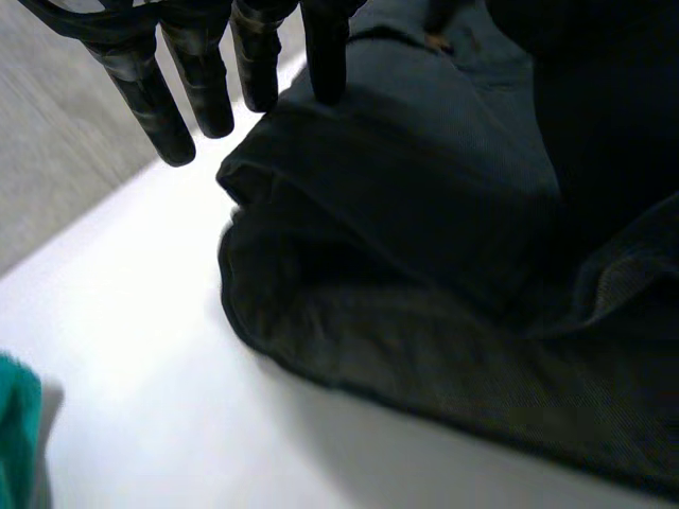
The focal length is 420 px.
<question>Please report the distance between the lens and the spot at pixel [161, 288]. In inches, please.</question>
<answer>10.2 inches</answer>
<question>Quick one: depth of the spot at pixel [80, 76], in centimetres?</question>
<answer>52.4 centimetres</answer>
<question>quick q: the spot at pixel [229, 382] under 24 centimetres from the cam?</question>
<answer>yep</answer>
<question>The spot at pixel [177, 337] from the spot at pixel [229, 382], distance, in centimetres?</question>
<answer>5.4 centimetres</answer>
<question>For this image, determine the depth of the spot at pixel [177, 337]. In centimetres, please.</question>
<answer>21.3 centimetres</answer>
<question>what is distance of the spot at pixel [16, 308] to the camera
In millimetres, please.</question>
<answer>372 millimetres</answer>
